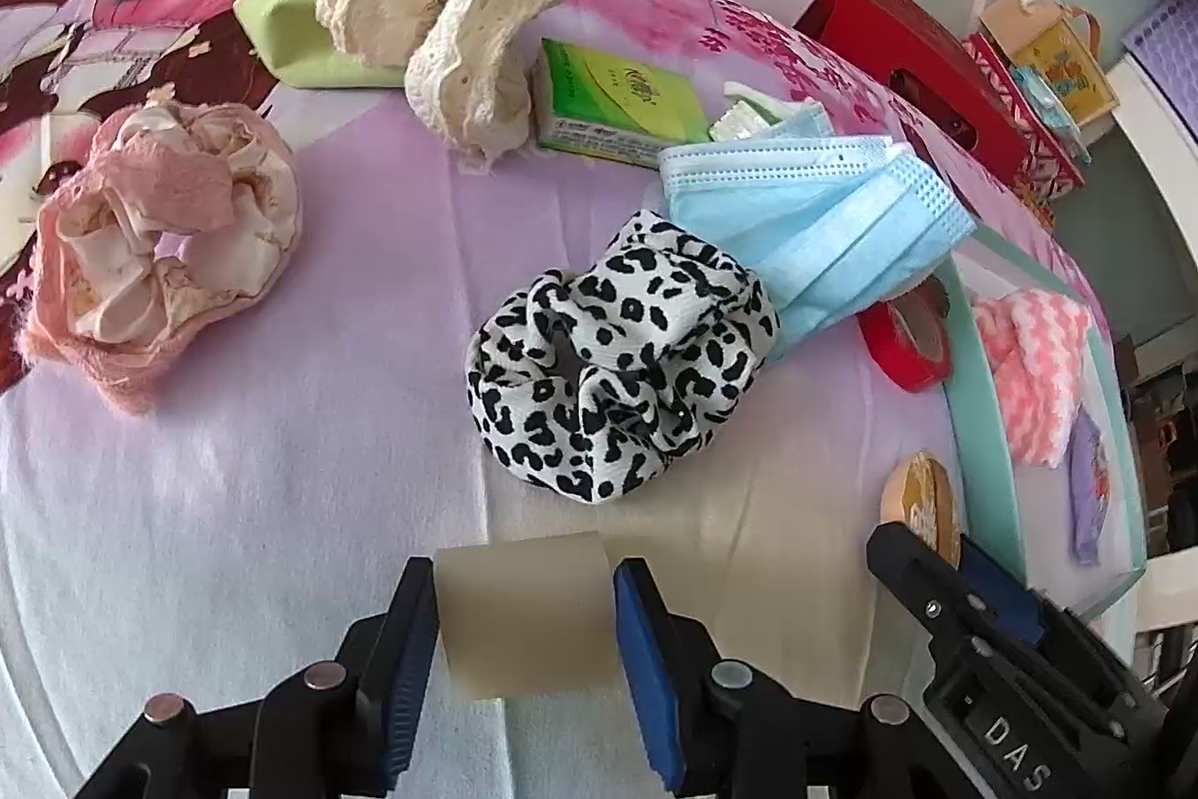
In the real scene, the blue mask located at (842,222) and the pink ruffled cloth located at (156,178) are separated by 0.177 meters, point to point.
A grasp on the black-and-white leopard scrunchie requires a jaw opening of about 0.051 meters.
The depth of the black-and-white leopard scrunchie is 0.116 meters.
